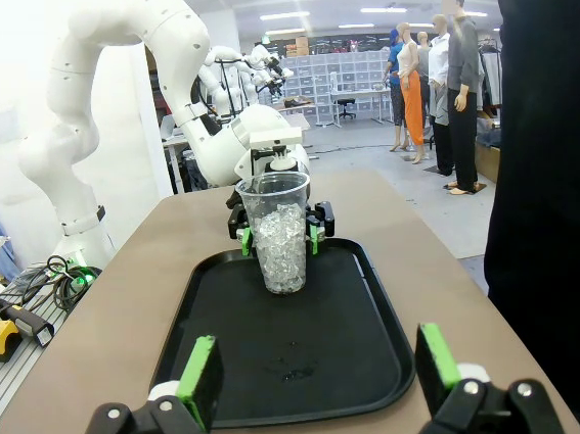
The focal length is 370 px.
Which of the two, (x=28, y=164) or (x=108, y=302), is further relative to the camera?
(x=28, y=164)

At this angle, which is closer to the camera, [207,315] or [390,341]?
[390,341]

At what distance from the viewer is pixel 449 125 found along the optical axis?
10.592ft

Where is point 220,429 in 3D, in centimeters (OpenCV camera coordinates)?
(-5.9, 18.3, 28.2)

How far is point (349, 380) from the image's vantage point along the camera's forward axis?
12.50 inches

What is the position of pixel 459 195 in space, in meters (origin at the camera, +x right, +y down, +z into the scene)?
(1.553, -0.199, 3.175)

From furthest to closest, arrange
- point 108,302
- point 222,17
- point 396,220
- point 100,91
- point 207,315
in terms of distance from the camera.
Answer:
1. point 222,17
2. point 100,91
3. point 396,220
4. point 108,302
5. point 207,315

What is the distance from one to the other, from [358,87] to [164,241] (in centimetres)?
562.1

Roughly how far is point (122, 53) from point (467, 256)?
92.30 inches

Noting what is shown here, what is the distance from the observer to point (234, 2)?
16.451ft

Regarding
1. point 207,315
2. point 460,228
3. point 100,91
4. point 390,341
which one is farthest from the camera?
point 460,228

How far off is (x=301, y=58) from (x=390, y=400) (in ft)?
19.324

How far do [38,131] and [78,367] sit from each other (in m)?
0.579

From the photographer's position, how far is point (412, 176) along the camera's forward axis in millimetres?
3851

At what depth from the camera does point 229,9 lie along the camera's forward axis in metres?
5.160

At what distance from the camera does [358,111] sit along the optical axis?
6.003 metres

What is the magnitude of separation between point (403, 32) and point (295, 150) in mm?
4503

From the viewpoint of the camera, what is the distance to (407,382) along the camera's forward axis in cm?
29.5

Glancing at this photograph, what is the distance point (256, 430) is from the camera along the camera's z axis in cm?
27.9

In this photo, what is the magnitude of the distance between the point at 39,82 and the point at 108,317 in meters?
1.925

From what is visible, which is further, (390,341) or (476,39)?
(476,39)

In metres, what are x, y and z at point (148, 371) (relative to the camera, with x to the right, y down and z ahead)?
(-0.152, 0.167, 0.360)

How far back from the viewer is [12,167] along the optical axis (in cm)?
186.1
